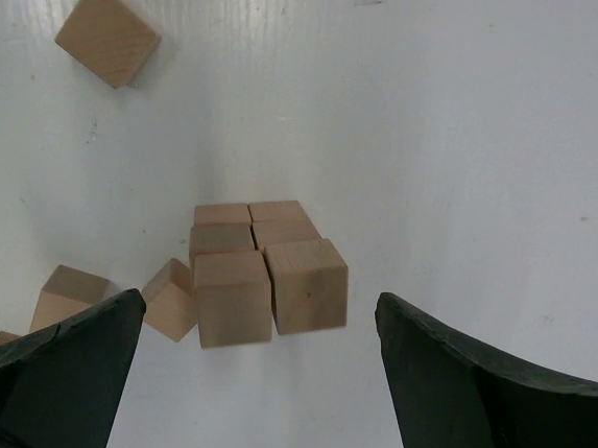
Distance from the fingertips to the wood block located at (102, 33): 127 mm.
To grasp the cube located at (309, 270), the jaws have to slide right.
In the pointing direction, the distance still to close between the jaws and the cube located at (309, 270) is 17 mm.
